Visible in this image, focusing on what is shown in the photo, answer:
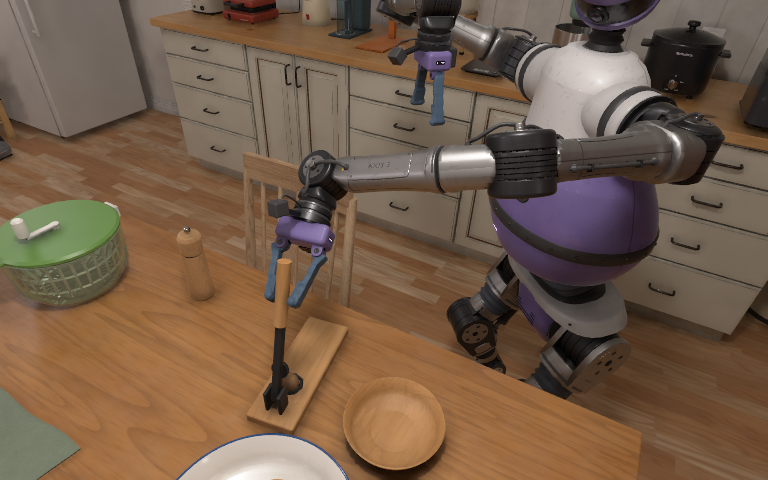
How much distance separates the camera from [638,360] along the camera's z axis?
1925 mm

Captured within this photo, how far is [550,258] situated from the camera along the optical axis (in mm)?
1037

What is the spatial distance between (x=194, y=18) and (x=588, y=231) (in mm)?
2415

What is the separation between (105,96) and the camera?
3.439m

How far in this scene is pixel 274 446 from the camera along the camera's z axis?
73.5cm

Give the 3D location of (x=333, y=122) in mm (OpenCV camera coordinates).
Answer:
(-247, -574, 2317)

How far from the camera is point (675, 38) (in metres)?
1.693

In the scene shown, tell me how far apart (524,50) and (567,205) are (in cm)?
41.6

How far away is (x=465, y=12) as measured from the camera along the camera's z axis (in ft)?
6.811

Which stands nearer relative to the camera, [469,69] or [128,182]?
[469,69]

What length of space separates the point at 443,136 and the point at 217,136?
142.7 centimetres

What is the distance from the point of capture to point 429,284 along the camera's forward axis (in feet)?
7.393

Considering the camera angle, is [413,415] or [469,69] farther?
[469,69]

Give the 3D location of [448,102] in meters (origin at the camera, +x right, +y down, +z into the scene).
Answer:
(0.268, -0.572, 1.972)

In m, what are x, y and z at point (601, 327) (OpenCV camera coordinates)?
(0.537, 0.216, 1.171)

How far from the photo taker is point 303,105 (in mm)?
2347

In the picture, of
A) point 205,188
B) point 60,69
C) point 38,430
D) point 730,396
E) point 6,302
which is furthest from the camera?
point 60,69

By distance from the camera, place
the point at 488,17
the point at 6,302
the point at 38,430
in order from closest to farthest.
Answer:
the point at 38,430, the point at 6,302, the point at 488,17

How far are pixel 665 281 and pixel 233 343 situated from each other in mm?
1732

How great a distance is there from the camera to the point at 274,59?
2.289 meters

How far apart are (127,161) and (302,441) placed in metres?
2.986

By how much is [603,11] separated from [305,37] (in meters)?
1.752

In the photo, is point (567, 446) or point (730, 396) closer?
point (567, 446)
